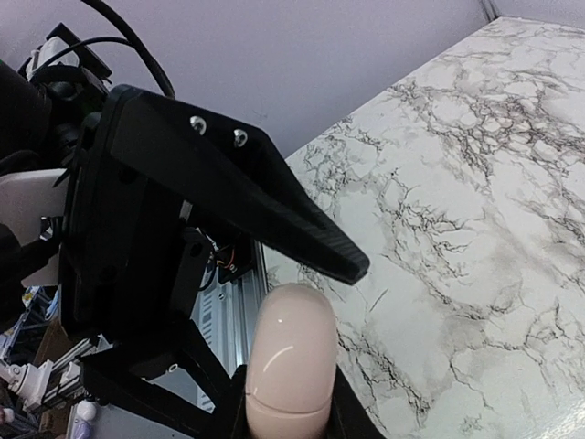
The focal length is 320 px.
Seen from the camera, the spot at column 47, row 220 lies at a depth of 0.107 m.
Seen from the camera, the spot at column 310, row 230 lies at a depth of 0.080 m.
The estimated depth of the spot at column 120, row 402 from the camera is 0.101 m.
Between the spot at column 366, row 355 and the spot at column 200, row 123, the one more in the foreground is the spot at column 200, row 123.
A straight line from the spot at column 120, row 402 to the spot at column 310, row 230 would be 0.105 m long.
In this photo, of the spot at column 477, row 108 and the spot at column 438, row 357, the one closer to the camera is the spot at column 438, row 357.
Taking depth into account, the spot at column 47, row 220 and the spot at column 200, row 123 are 0.079 m apart.
